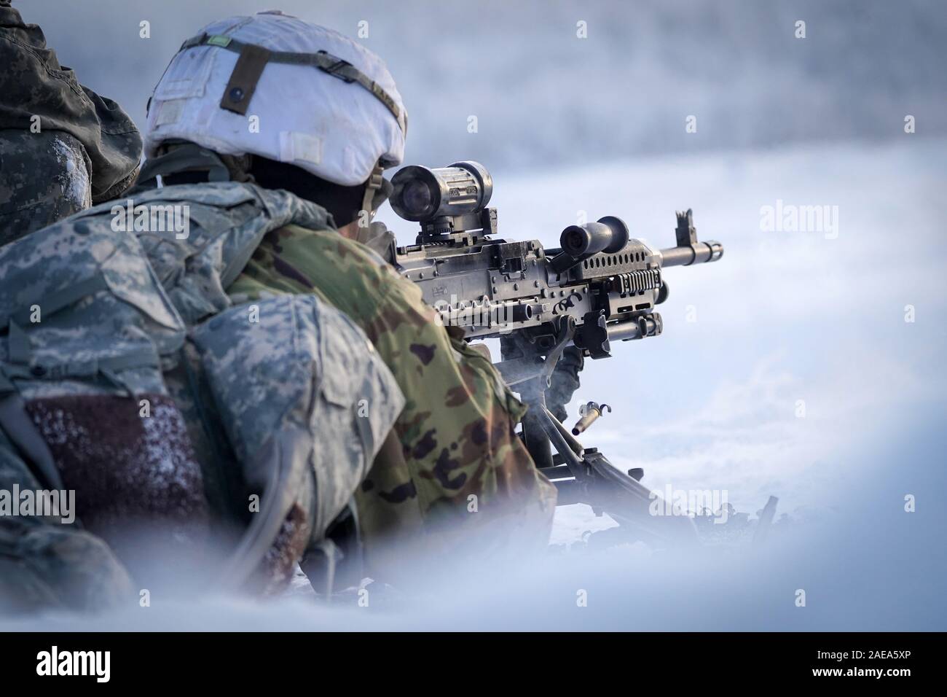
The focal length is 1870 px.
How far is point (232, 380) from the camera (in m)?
1.485
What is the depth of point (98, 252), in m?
1.497
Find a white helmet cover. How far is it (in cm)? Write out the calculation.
Location: (283, 98)
Edge pixels: (161, 79), (406, 119)
Size in the image = √((406 - 161)² + (119 - 79)²) = 248 px
True size ≈ 23.1 cm
Depth = focal length × true size / size in the image = 1870 × 23.1 / 248 = 174.2 cm
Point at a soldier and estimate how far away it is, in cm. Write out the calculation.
Location: (340, 165)
Edge pixels: (223, 21), (503, 544)
Size in the image = √((503 - 223)² + (544 - 21)²) = 593 px
True size ≈ 54.7 cm
Depth = focal length × true size / size in the image = 1870 × 54.7 / 593 = 172.5 cm
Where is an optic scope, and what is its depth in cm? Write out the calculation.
Location: (445, 199)
Edge pixels: (391, 193), (495, 211)
Size in the image = √((495 - 391)² + (211 - 193)²) = 106 px
True size ≈ 14.4 cm
Depth = focal length × true size / size in the image = 1870 × 14.4 / 106 = 254.0 cm
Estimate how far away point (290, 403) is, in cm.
147.5
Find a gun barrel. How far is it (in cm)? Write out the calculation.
Location: (691, 253)
Edge pixels: (661, 259), (722, 248)
Size in the image = √((722 - 661)² + (259 - 248)²) = 62 px
True size ≈ 10.4 cm
Depth = focal length × true size / size in the image = 1870 × 10.4 / 62 = 313.7 cm
